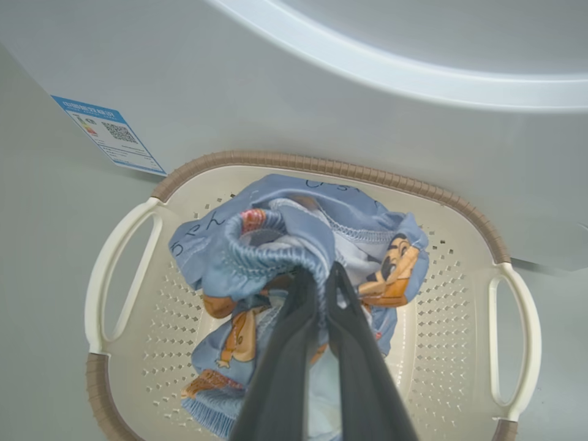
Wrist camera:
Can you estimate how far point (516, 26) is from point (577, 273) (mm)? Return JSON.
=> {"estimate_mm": 422}
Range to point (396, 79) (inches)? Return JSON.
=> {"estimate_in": 6.3}
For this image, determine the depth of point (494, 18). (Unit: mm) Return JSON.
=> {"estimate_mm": 128}
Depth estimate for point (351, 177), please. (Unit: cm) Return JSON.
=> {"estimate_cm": 24.1}
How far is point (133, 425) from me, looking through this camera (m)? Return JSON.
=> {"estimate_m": 0.205}
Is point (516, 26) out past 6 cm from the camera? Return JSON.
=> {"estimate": true}
